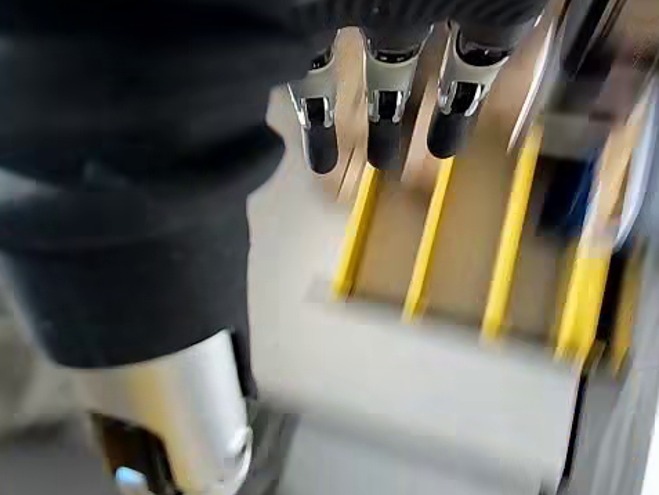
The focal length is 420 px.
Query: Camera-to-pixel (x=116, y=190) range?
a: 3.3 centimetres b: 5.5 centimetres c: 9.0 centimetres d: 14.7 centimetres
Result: b
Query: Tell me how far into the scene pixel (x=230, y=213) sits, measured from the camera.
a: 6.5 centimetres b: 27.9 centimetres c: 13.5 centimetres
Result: a
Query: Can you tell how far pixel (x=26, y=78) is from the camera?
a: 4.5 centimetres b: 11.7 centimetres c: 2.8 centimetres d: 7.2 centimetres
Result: a
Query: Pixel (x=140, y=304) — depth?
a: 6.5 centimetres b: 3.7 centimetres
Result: a
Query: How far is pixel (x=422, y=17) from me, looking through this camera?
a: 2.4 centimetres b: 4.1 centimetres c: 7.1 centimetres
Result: c
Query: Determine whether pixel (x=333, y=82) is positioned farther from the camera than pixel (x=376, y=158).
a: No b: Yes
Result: a
